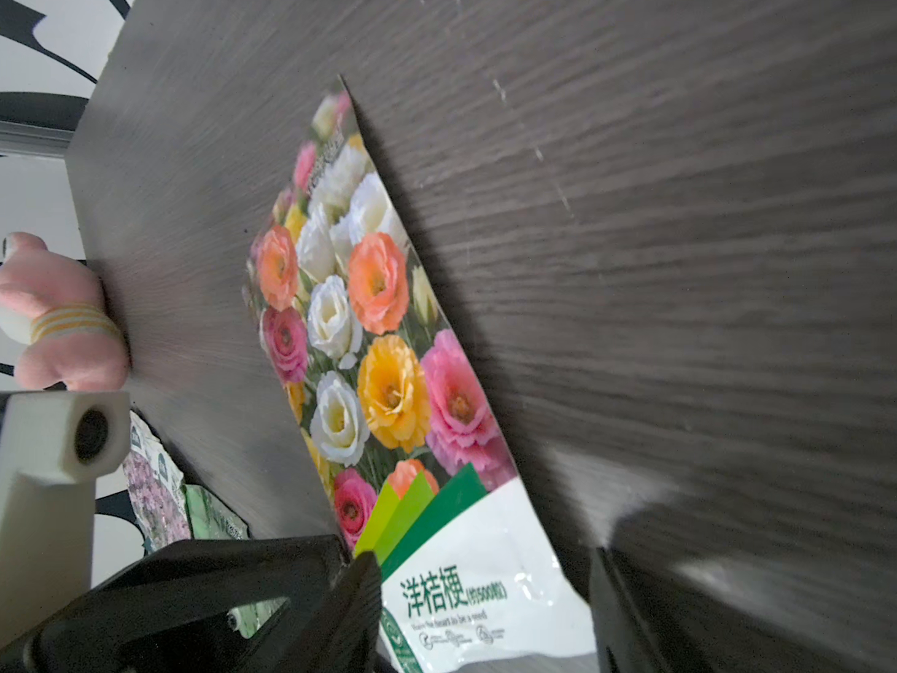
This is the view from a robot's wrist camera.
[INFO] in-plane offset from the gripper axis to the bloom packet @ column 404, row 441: 0.03 m to the left, 0.00 m up.
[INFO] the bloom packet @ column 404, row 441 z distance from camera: 0.13 m.
